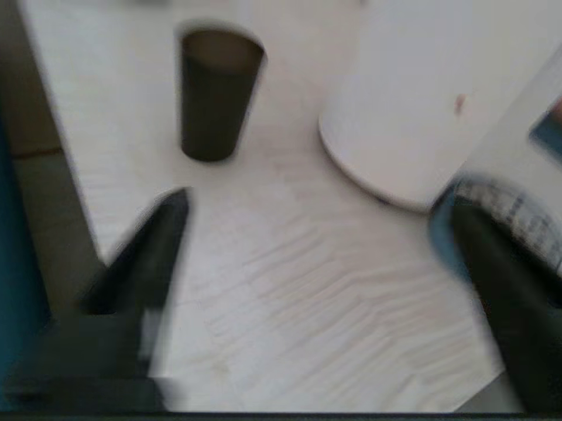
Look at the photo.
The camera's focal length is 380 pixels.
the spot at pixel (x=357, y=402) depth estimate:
27.4 cm
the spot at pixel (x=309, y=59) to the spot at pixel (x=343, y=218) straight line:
33.3 cm
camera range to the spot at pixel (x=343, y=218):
39.7 cm
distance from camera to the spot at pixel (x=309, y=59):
61.6 cm
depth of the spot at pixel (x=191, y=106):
34.8 cm
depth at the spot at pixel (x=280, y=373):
27.3 cm
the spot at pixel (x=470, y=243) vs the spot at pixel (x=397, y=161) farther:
The spot at pixel (x=397, y=161)
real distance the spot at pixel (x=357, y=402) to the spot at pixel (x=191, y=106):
28.0 cm
